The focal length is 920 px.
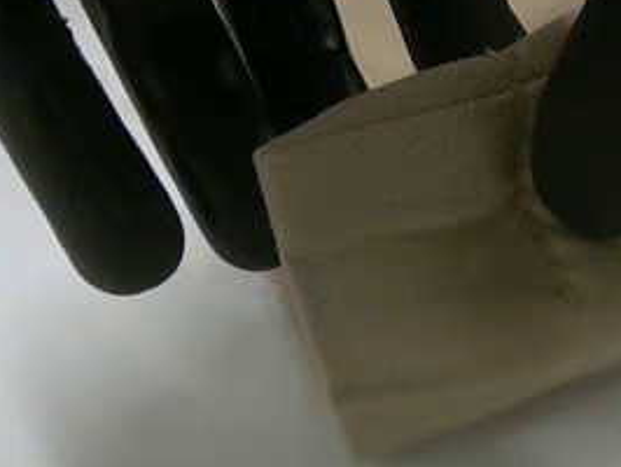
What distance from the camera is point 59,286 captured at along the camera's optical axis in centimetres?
23.5

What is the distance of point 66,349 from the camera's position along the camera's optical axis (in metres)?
0.209

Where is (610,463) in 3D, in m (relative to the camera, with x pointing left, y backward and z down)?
(-0.041, -0.123, 0.032)

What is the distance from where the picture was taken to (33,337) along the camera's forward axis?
0.719ft

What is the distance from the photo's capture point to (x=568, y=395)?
5.30 inches

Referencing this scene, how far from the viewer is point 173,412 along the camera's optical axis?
0.568 ft

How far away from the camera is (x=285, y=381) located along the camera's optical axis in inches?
6.58

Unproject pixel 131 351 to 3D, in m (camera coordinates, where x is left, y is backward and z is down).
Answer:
(0.038, -0.196, 0.025)

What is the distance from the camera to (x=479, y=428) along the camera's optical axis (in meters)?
0.136

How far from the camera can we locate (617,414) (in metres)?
0.128

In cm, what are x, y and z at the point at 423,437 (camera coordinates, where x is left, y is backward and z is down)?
(-1.7, -13.8, 3.1)

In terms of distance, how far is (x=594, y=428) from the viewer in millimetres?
128
